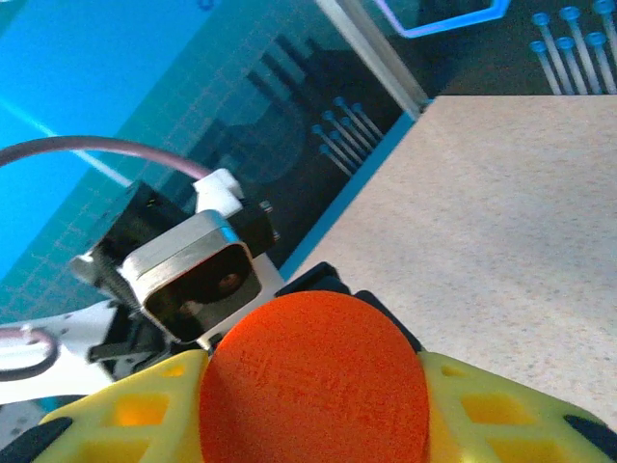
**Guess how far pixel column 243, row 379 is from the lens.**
77 mm

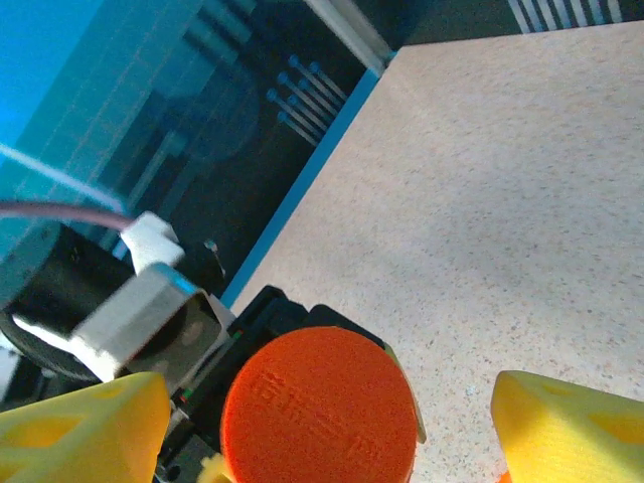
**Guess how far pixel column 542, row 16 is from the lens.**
479 mm

